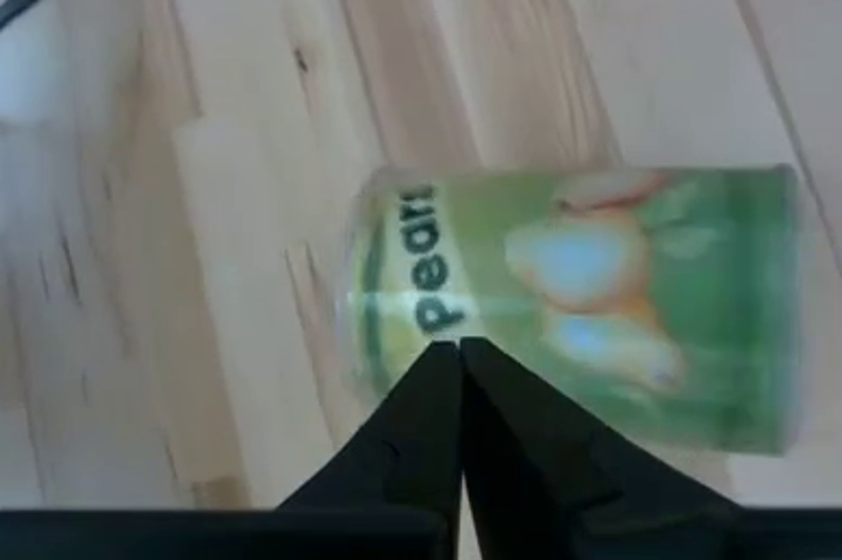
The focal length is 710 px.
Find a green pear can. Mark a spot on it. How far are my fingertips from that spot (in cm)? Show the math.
Where the fingertips would meet: at (453, 370), depth ≈ 11.0 cm
Green pear can: at (615, 270), depth ≈ 15.7 cm
Forward = object depth - fingertip depth = 15.7 - 11.0 = 4.7 cm
Right of the fingertips ≈ 4.1 cm
Down from the fingertips ≈ -1.4 cm
Distance = √(forward² + right² + down²) = √(4.7² + 4.1² + (-1.4)²) = 6.4 cm
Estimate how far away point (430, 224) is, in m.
0.18
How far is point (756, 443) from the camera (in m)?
0.15
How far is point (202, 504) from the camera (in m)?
0.29
